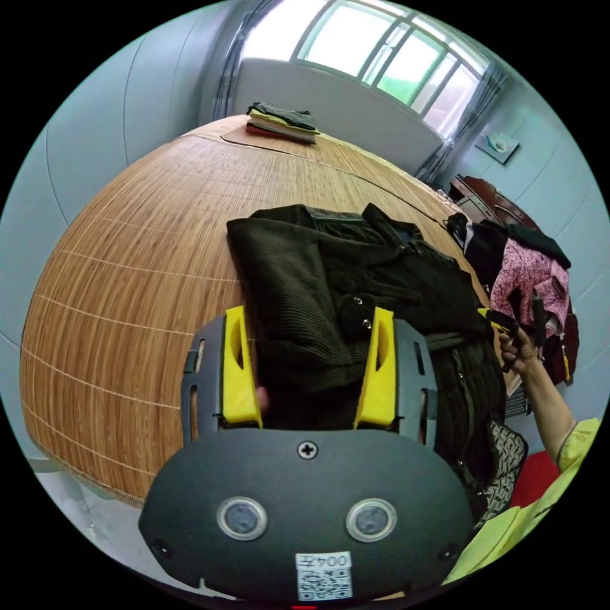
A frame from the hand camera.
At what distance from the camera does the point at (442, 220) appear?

65.7 cm

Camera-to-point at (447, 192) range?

129.7 cm

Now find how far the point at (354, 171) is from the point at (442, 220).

52.8 cm

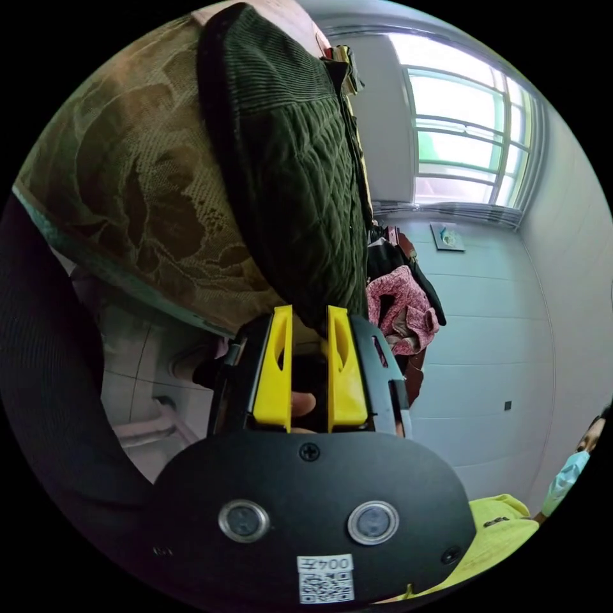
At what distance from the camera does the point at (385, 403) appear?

6.5 cm

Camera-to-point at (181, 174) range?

6.1 cm

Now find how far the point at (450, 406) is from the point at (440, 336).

71.5 cm

